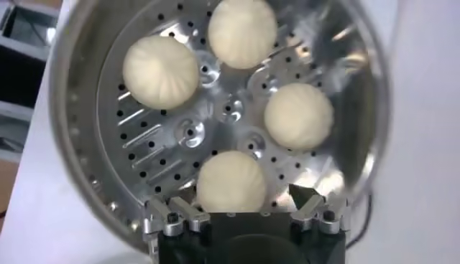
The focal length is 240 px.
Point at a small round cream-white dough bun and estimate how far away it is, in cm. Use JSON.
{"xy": [160, 65], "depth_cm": 21.5}
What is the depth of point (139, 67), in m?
0.216
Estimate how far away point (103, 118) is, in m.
0.251
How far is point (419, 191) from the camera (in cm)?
46.2
